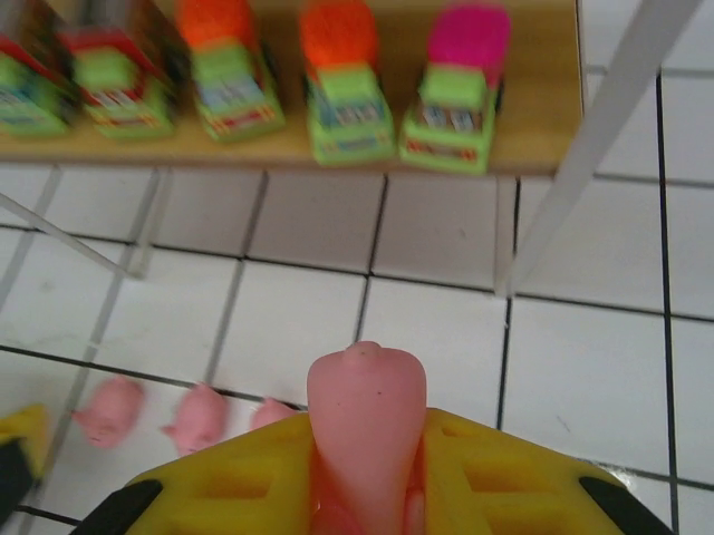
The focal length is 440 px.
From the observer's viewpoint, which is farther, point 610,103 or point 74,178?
point 74,178

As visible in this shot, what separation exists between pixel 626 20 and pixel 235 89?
371 millimetres

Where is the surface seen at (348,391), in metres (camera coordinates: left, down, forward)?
(0.002, 0.023, 0.084)

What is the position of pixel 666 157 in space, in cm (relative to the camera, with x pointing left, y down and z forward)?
(-22.9, -8.5, 32.3)

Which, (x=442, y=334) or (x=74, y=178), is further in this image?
(x=74, y=178)

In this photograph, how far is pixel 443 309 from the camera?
30.8cm

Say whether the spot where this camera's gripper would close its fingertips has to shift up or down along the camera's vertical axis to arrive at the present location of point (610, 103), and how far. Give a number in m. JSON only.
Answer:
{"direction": "up", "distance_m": 0.081}

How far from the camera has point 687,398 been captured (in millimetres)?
268

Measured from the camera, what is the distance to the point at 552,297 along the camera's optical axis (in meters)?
0.300

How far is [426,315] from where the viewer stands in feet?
1.011

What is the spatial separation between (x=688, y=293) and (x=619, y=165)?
104 millimetres

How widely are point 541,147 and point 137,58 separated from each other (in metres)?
0.154

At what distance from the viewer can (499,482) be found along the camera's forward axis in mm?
72

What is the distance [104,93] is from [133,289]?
21.5cm

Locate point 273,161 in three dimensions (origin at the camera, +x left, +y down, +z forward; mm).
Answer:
(33, -44, 175)

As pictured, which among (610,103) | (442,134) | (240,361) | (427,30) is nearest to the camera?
(610,103)

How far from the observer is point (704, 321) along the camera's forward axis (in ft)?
0.925

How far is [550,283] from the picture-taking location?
0.304 meters

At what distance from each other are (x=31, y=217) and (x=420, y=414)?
0.880ft

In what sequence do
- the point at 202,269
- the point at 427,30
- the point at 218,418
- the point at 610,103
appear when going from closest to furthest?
the point at 610,103, the point at 427,30, the point at 218,418, the point at 202,269

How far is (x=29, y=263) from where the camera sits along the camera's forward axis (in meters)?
0.369

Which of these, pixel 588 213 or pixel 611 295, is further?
pixel 588 213

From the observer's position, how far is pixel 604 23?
368mm

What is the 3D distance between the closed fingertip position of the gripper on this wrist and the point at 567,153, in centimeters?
11.0

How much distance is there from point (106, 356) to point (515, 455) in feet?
1.116

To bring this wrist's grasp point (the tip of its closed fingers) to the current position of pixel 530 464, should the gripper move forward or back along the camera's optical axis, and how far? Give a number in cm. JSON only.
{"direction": "back", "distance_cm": 2.6}

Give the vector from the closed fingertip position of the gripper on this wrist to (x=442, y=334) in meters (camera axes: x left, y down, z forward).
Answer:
(-0.057, 0.009, 0.209)
